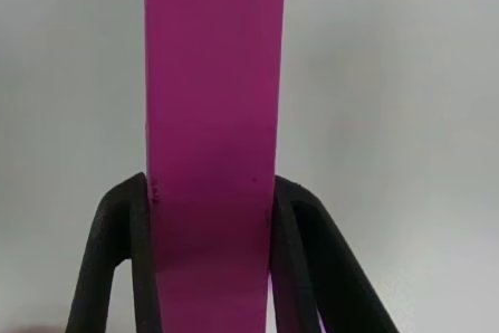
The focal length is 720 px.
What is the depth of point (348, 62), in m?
0.186
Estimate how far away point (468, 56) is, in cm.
18.4
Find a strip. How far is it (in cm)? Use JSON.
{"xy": [217, 58], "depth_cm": 11.3}
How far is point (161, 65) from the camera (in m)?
0.114
